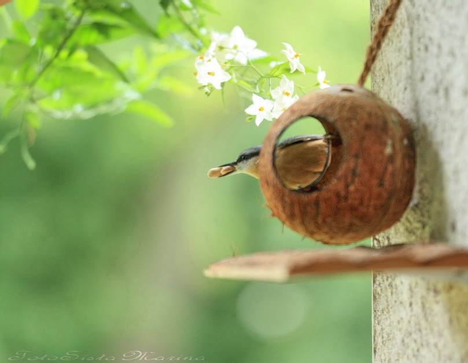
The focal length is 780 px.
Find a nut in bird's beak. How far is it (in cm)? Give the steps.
Location: (222, 170)
Edges: (208, 175), (235, 167)
Apparent size = √((235 − 208)² + (175 − 167)²) = 28 px
True size ≈ 2.2 cm
Depth = focal length × true size / apparent size = 780 × 2.2 / 28 = 61.3 cm
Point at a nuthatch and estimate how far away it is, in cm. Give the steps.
Location: (287, 160)
Edges: (208, 172), (330, 154)
Apparent size = √((330 − 208)² + (172 − 154)²) = 123 px
True size ≈ 8.8 cm
Depth = focal length × true size / apparent size = 780 × 8.8 / 123 = 55.8 cm
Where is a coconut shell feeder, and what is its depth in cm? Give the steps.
Location: (350, 169)
Edges: (314, 238), (376, 96)
Apparent size = √((376 − 314)² + (238 − 96)²) = 155 px
True size ≈ 9.7 cm
Depth = focal length × true size / apparent size = 780 × 9.7 / 155 = 48.8 cm
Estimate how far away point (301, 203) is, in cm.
49.6
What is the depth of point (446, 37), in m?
0.467
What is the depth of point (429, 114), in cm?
48.6
